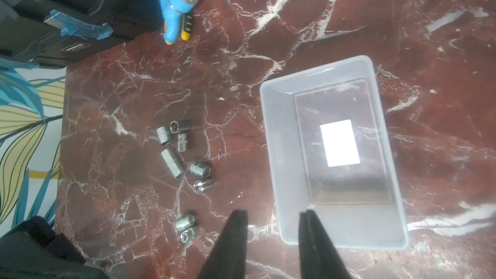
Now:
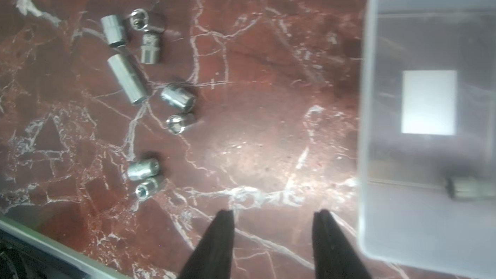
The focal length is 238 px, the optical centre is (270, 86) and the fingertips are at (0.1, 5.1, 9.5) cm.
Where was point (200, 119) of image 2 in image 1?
[214, 181]
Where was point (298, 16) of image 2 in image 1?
[257, 105]
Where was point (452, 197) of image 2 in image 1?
[370, 207]
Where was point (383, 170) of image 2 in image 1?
[326, 196]
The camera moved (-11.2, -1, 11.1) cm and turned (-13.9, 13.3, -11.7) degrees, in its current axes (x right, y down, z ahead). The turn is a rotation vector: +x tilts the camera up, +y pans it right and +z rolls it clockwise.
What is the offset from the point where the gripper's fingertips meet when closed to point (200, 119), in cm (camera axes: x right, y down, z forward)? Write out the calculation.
Match in image 1: (214, 181)
Lens distortion: small
Corrected for the turn = (214, 181) rotated by (13.9, -13.3, 11.7) degrees = (143, 105)
Shift in x = 143 - 200 = -57 px
Pixels from centre = 143 - 270 = -127 px
Depth = (focal length × move right - pixels from centre × move ahead) / shift = (238 × (-11.2) - (-127) × 11.1) / (-57) = (-2665.6 - (-1409.7)) / (-57) = -1255.9 / (-57) = 22.0 cm
Right of the camera ≈ -6.6 cm
Down from the camera ≈ 2.9 cm
Offset = (right, down, depth) - fingertips = (-6.6, 2.9, 22.0) - (0.1, 5.1, 9.5) = (-6.7, -2.2, 12.5) cm
Between the fingers? no
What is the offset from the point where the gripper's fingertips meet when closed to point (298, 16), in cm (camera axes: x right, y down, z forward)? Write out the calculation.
Match in image 1: (257, 105)
Lens distortion: small
Corrected for the turn = (257, 105) rotated by (13.9, -13.3, 11.7) degrees = (202, 37)
Shift in x = 202 - 298 = -96 px
Pixels from centre = 202 - 270 = -68 px
Depth = (focal length × move right - pixels from centre × move ahead) / shift = (238 × (-11.2) - (-68) × 11.1) / (-96) = (-2665.6 - (-754.8)) / (-96) = -1910.8 / (-96) = 19.9 cm
Right of the camera ≈ 2.3 cm
Down from the camera ≈ -5.5 cm
Offset = (right, down, depth) - fingertips = (2.3, -5.5, 19.9) - (0.1, 5.1, 9.5) = (2.2, -10.6, 10.4) cm
Between the fingers? no
